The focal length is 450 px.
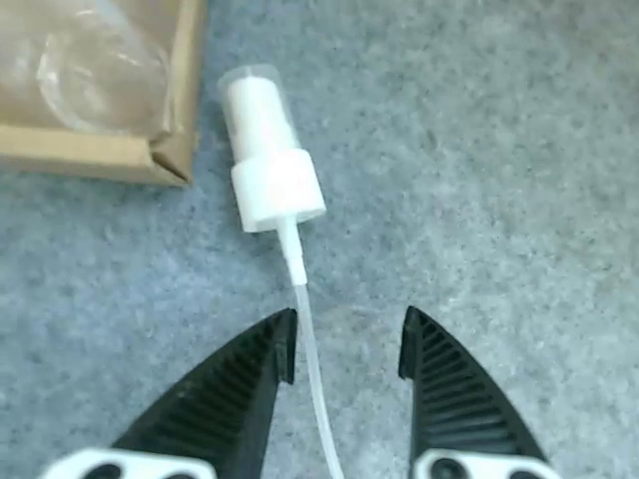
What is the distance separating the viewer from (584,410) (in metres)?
0.143

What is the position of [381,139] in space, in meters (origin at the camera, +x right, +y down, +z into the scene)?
(0.016, -0.031, 0.138)

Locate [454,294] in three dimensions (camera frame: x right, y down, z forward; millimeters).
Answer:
(38, 17, 139)

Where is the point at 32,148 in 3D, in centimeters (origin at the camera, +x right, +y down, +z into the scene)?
(-5.7, -1.8, 8.7)

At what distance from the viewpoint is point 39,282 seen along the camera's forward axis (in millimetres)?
124

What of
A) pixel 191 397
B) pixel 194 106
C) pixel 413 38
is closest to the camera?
pixel 191 397

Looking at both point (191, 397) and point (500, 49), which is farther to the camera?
point (500, 49)

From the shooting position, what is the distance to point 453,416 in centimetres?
9.1

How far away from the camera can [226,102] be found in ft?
0.421

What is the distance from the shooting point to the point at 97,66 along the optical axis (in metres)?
0.125

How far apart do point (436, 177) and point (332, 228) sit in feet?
0.119

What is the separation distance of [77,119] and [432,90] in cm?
10.4

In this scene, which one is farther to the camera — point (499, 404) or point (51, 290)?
point (51, 290)

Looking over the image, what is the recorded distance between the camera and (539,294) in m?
0.142

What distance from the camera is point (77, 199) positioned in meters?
0.126

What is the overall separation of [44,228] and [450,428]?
0.380 feet

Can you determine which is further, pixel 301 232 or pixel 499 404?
pixel 301 232

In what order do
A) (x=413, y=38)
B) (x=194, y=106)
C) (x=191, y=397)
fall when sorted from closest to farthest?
(x=191, y=397)
(x=194, y=106)
(x=413, y=38)

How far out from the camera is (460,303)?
139mm

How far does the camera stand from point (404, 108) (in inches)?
5.47

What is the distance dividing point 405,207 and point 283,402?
69 mm

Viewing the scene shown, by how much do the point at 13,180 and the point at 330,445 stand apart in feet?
0.383

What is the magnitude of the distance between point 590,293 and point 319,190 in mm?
94
